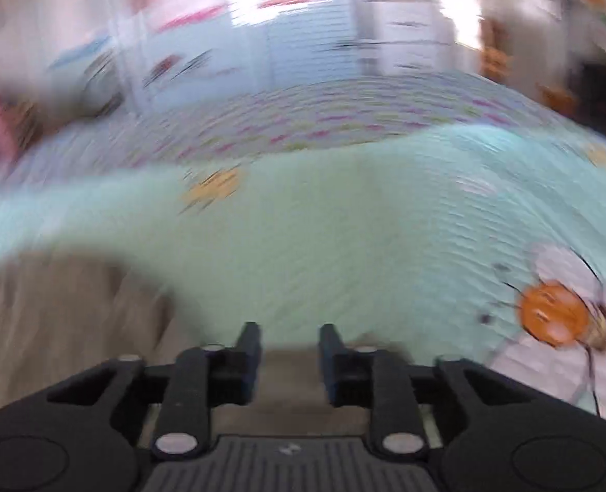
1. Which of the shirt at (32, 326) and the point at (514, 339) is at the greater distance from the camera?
The shirt at (32, 326) is further.
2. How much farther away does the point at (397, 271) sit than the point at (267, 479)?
Around 8.8 inches, I think.
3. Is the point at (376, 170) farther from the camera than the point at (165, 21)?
No.
